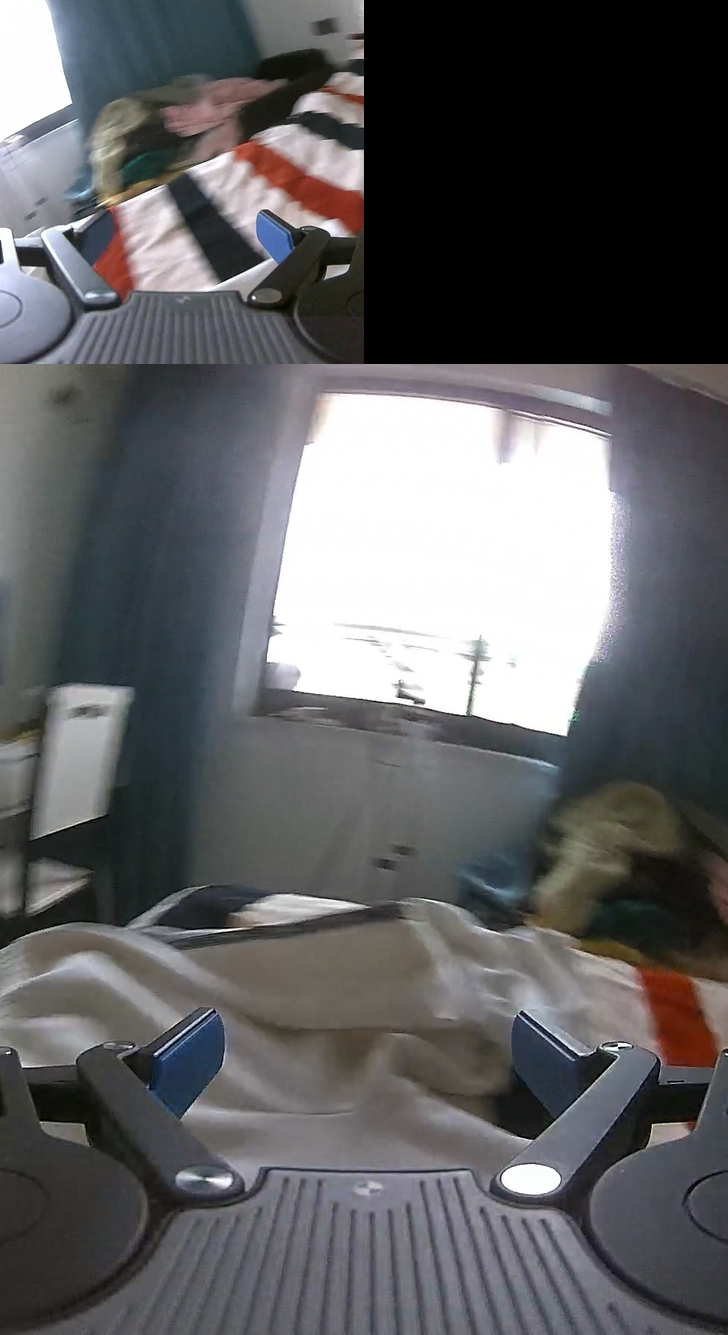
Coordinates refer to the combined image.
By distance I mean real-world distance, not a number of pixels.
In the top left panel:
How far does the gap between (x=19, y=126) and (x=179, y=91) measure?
3.759 ft

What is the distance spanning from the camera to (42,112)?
1.743m

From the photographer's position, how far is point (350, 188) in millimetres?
438

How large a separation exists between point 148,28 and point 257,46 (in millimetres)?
781

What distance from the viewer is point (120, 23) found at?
1.544 metres

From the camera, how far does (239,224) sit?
49.1 cm

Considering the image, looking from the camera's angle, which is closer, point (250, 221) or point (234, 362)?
point (234, 362)

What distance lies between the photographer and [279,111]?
1184 millimetres

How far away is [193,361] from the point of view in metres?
0.044

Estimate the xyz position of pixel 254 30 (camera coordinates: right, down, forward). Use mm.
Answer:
(522, -1079, 1787)

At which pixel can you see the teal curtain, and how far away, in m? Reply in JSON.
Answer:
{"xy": [134, 6], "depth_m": 1.539}

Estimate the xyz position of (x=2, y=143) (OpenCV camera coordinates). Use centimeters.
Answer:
(-109.1, -20.4, 147.7)

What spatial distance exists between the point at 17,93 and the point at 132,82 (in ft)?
2.756

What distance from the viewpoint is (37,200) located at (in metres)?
1.625

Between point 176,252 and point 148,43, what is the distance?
1528 mm

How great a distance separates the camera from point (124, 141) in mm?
1396

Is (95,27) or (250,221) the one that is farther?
(95,27)

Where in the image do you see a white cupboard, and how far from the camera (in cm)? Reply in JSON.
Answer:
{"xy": [1, 185], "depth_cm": 162.8}

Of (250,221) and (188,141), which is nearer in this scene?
(250,221)
